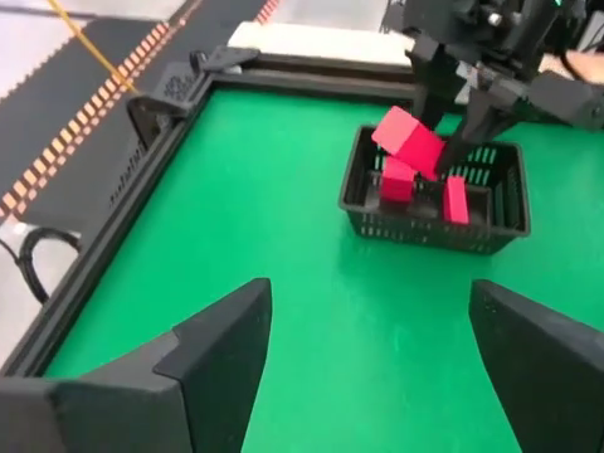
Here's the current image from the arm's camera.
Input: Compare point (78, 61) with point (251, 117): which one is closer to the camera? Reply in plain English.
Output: Going with point (251, 117).
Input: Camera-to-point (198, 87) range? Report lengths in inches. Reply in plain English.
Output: Point (198, 87) sits about 20.3 inches away.
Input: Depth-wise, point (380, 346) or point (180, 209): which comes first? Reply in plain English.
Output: Point (380, 346), it seems.
